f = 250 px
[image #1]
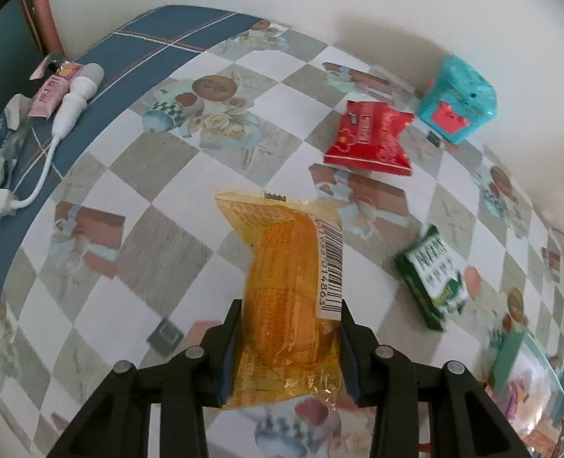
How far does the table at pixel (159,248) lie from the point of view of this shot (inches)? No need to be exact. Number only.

6

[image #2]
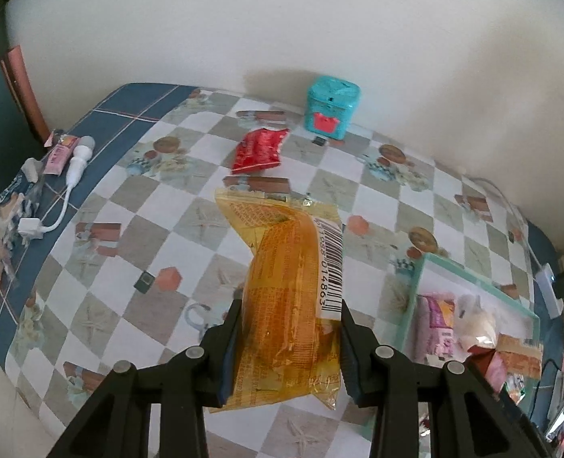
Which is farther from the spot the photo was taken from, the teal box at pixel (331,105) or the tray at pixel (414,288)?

teal box

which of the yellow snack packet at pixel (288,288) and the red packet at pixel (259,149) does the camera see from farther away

red packet

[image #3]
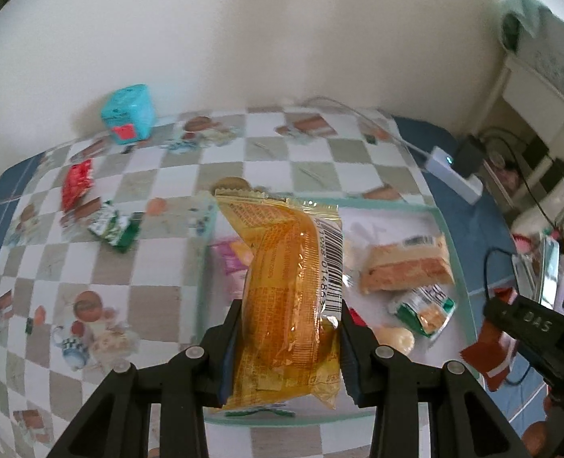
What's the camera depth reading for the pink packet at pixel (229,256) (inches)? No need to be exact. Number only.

9

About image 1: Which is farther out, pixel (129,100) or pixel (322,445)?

pixel (129,100)

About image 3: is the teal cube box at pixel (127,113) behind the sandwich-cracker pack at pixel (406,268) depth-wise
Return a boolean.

true

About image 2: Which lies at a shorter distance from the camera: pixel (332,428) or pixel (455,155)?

pixel (332,428)

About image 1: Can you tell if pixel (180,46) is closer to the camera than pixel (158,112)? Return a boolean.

false

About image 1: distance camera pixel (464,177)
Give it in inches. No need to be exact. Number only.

9

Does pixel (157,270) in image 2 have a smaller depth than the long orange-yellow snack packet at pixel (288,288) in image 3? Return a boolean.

false

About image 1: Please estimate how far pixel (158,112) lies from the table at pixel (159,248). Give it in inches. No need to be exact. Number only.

6

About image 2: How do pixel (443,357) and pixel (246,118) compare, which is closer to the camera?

pixel (443,357)

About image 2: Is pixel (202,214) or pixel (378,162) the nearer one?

pixel (202,214)

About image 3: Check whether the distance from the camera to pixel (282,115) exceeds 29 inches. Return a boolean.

false

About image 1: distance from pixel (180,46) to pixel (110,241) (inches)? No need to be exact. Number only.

11

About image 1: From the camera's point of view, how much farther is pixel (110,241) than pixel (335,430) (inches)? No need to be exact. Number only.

1

